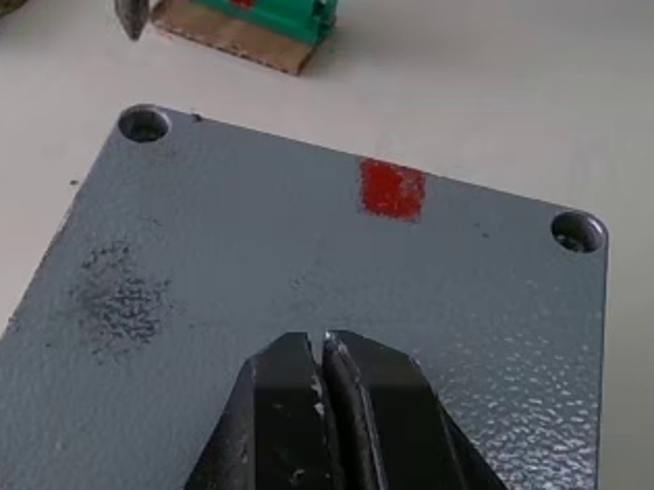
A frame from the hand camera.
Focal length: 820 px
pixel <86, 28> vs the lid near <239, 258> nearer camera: the lid near <239, 258>
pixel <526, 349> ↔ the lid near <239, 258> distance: 4.2 cm
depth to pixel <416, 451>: 7.2 cm
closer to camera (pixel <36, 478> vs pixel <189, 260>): pixel <36, 478>
